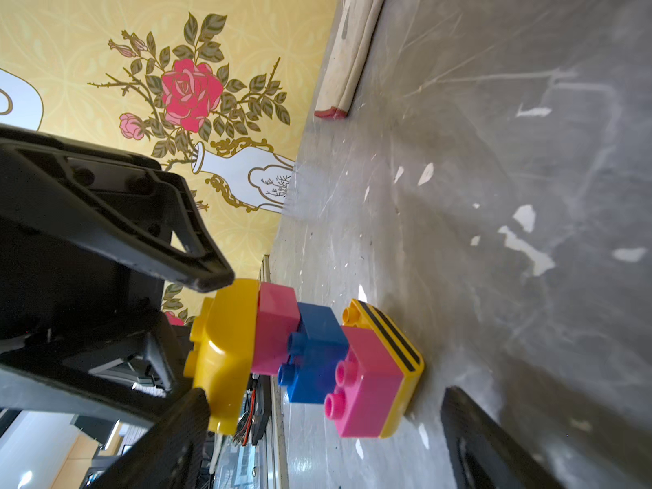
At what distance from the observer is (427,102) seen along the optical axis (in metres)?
0.136

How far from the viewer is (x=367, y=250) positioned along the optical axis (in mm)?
164

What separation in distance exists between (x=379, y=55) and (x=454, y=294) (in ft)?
0.560

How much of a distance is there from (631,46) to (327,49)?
0.530 meters

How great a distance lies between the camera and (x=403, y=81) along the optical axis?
16.0 cm

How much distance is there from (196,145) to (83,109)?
0.202 m

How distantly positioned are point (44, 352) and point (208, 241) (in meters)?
0.081

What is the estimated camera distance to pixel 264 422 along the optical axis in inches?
12.63

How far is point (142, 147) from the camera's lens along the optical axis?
556 mm

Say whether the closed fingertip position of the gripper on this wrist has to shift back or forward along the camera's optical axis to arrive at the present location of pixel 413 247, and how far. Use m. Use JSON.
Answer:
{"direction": "forward", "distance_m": 0.030}

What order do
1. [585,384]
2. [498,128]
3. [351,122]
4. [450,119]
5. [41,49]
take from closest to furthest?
[585,384]
[498,128]
[450,119]
[351,122]
[41,49]

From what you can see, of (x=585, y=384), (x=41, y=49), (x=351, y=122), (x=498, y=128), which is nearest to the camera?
(x=585, y=384)

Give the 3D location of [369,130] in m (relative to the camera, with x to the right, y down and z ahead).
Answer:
(0.031, -0.074, 0.192)

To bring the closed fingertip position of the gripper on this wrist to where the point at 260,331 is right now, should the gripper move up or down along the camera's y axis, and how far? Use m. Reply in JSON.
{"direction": "up", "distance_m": 0.018}

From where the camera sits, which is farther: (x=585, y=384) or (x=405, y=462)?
(x=405, y=462)

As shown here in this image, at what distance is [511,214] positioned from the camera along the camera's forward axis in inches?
3.45

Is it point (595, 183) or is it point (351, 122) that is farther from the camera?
point (351, 122)

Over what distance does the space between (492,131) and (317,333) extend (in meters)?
0.094

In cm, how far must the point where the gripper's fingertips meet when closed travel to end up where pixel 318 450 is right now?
11.1

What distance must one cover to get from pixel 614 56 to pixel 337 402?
126 millimetres

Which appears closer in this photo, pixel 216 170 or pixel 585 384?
pixel 585 384

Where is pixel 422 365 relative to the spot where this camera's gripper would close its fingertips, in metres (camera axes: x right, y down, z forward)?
(0.038, -0.008, 0.011)

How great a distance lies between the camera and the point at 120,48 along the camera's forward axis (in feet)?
1.574

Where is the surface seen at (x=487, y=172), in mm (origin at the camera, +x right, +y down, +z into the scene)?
(57, -24, 98)

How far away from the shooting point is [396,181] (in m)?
0.148

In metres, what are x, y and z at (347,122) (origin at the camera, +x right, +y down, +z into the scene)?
(0.019, -0.098, 0.238)

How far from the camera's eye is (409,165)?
0.460ft
